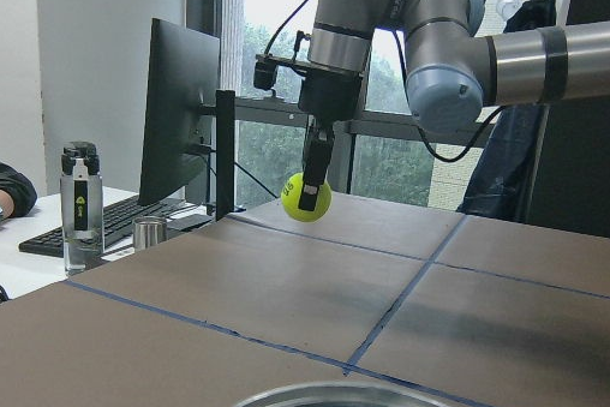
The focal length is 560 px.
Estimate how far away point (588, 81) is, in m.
0.575
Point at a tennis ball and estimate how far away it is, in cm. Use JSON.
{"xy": [293, 198], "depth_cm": 72.7}
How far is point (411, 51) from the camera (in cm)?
61.0
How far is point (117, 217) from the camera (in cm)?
131.3
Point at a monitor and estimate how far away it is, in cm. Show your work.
Pixel: (179, 105)
Endpoints: (174, 191), (186, 28)
Span in the image = sqrt((186 - 174)**2 + (191 - 28)**2) = 163 px
Real span ~ 31.3 cm
Depth = focal length * real span / span in the image = 560 * 31.3 / 163 = 107.5 cm
